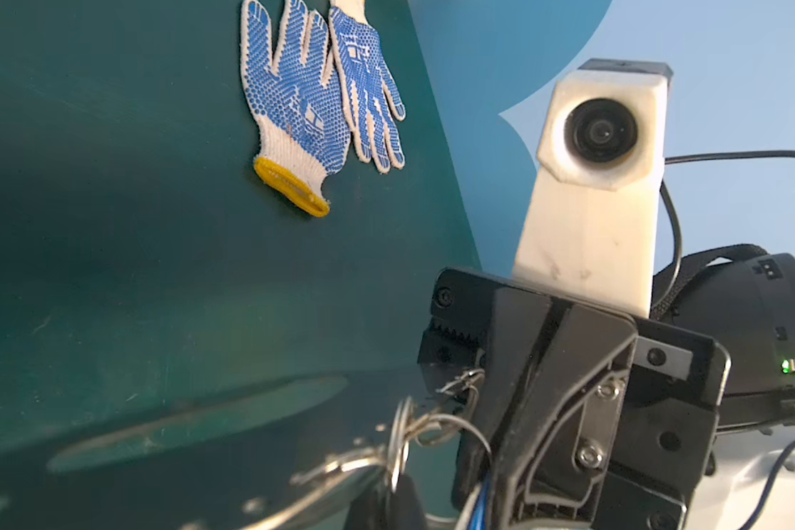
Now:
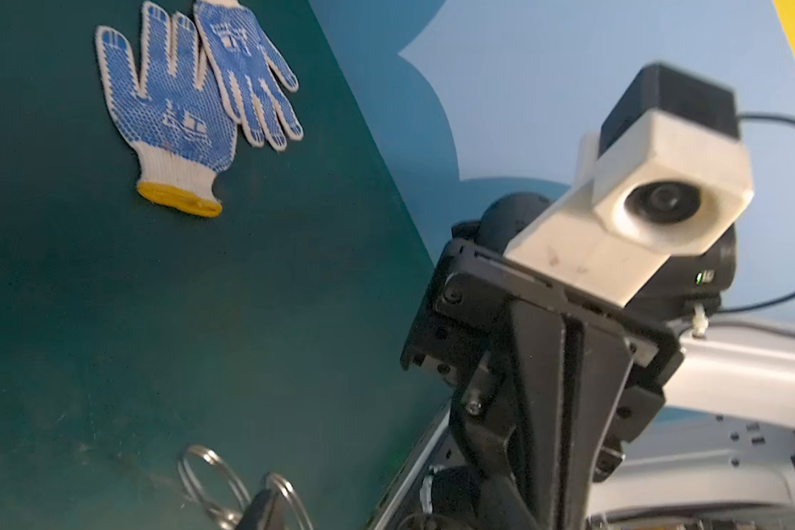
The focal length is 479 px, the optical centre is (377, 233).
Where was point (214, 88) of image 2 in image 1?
[337, 89]
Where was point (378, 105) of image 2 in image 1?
[467, 161]
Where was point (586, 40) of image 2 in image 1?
[712, 136]
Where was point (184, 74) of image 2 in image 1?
[312, 67]
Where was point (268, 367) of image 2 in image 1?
[345, 404]
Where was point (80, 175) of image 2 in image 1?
[204, 130]
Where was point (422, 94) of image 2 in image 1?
[517, 159]
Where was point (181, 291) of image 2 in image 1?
[275, 288]
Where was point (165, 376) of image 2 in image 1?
[245, 381]
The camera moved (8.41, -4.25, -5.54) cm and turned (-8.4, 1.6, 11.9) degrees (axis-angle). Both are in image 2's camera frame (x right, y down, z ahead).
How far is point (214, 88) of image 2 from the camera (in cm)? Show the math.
In image 1: (337, 89)
Lens distortion: small, but non-square pixels can throw off triangulation
Depth by eye ≈ 49.9 cm
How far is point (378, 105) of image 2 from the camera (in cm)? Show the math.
In image 1: (467, 161)
Lens distortion: small, but non-square pixels can throw off triangulation
Depth by eye ≈ 78.5 cm
